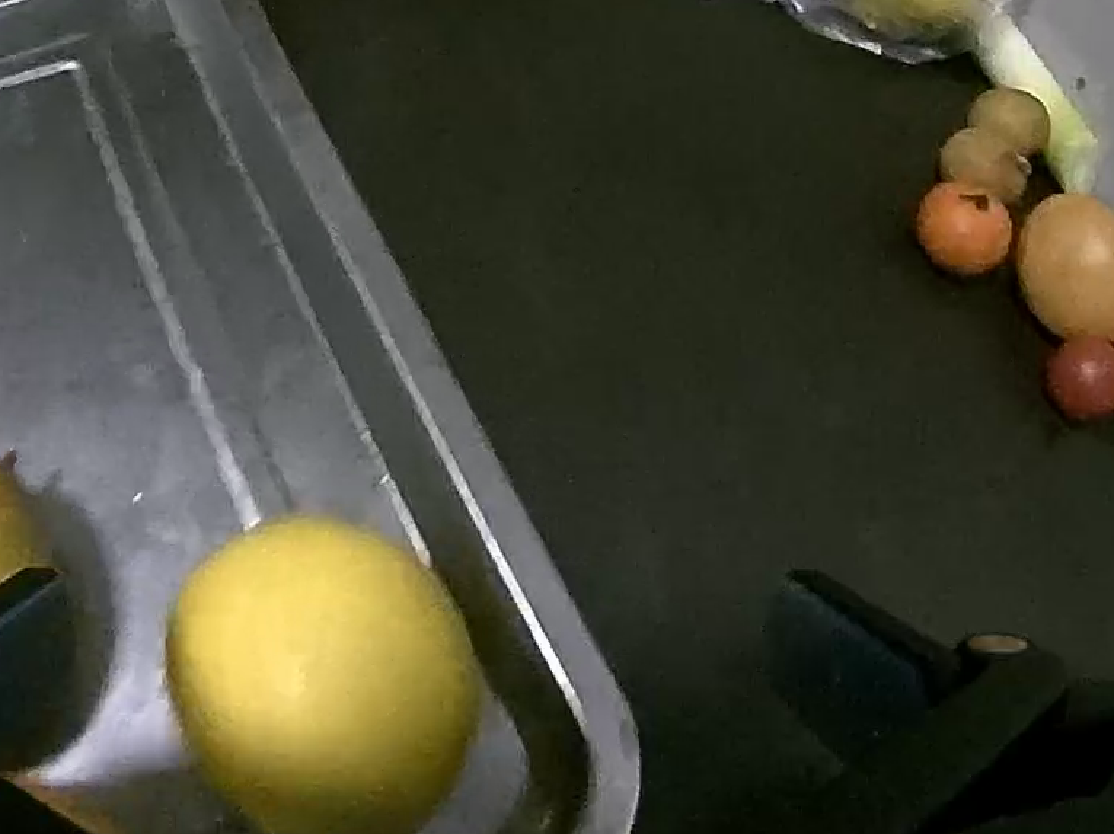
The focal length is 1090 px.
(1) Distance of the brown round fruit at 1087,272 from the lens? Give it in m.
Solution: ~0.270m
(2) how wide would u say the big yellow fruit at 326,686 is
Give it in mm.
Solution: ~58mm
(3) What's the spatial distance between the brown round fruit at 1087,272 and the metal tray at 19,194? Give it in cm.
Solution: ~29.8cm
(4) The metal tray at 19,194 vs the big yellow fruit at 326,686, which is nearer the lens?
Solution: the big yellow fruit
